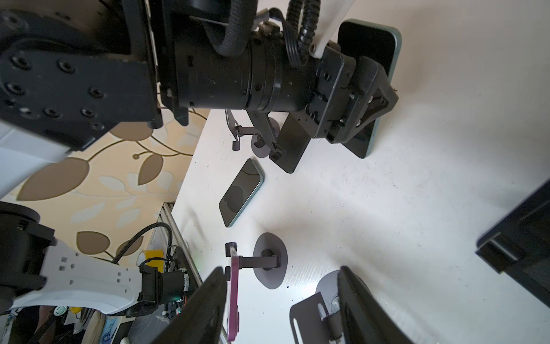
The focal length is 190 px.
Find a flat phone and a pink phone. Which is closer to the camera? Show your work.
Flat phone: pixel (242, 193), depth ≈ 42.1 cm
Pink phone: pixel (233, 298), depth ≈ 18.7 cm
Depths: 18.7 < 42.1
Answer: pink phone
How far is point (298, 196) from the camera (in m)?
0.33
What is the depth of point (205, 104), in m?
0.15
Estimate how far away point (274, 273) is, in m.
0.33
